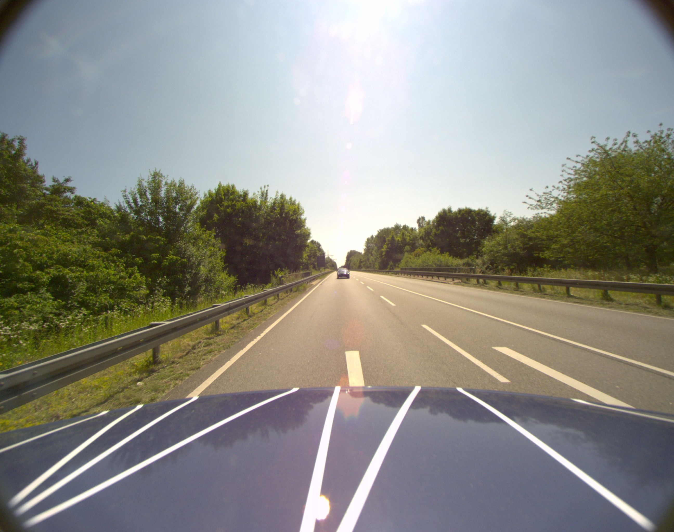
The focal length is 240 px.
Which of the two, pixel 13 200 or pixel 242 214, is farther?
pixel 242 214

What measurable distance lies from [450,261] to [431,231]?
17010mm

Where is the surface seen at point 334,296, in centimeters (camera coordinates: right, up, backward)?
(-24, -157, -1344)

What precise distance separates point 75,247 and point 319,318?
7.70 m

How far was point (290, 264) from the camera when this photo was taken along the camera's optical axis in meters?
33.6

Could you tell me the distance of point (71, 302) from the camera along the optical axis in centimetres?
583

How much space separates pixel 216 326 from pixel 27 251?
4.70 meters

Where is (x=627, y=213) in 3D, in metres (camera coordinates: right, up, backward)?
(15.00, 2.87, -12.26)

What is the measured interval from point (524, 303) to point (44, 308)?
564 inches

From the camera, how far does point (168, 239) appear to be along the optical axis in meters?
9.66

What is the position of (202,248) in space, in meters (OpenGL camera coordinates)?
(-6.95, 1.00, -12.07)

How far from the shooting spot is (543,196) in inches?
682

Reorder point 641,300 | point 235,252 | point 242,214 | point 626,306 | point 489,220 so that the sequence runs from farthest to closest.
point 489,220 → point 235,252 → point 242,214 → point 641,300 → point 626,306

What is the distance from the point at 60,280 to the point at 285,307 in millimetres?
6398

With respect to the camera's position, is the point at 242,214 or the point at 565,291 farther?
the point at 242,214

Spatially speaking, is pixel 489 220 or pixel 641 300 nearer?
pixel 641 300

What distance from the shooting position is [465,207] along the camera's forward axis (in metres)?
47.4

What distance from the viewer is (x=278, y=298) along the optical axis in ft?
38.9

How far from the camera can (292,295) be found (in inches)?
564

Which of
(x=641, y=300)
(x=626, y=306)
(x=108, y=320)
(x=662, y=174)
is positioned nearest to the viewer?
(x=108, y=320)

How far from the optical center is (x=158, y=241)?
875 centimetres

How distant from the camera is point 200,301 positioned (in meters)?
8.95

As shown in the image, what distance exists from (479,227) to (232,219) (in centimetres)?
4138
